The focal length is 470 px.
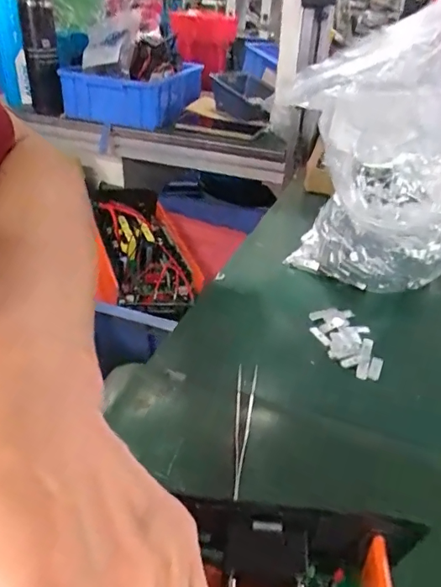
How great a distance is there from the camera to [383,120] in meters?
0.48

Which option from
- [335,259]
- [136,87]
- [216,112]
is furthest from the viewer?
[216,112]

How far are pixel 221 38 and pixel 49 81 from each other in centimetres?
34.6

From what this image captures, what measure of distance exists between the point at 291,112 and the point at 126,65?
0.969 ft

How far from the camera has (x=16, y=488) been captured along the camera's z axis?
0.14 meters

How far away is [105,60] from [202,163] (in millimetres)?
243

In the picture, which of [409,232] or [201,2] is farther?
[201,2]

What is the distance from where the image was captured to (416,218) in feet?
1.21

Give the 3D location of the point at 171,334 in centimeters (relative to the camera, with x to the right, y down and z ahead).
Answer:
(-6.6, 5.6, 64.2)

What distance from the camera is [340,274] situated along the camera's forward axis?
0.47m

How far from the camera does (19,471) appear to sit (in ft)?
0.49

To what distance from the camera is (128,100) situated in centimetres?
83.0

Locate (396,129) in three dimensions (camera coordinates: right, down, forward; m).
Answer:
(0.181, -0.169, 0.488)

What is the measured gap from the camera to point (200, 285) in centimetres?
75.1

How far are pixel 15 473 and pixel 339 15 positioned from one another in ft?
8.06

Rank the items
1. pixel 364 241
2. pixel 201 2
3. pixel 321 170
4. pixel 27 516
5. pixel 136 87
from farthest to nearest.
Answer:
1. pixel 201 2
2. pixel 136 87
3. pixel 321 170
4. pixel 364 241
5. pixel 27 516

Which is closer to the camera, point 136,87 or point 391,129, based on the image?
point 391,129

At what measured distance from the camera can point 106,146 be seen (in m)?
0.90

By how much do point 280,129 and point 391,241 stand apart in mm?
539

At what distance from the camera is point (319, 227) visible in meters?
0.49

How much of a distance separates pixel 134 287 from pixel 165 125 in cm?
34.4

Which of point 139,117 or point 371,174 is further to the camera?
point 139,117

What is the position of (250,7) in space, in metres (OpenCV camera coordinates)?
(0.120, -1.132, 1.874)
